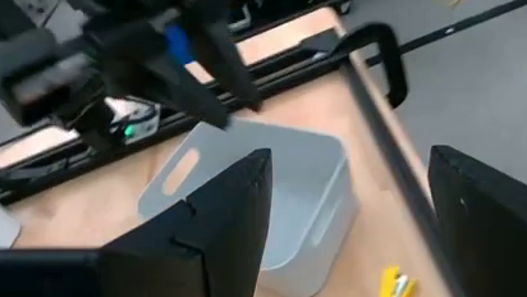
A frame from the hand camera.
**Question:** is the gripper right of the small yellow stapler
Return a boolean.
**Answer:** false

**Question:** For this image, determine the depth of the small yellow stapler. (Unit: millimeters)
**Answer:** approximately 335 mm

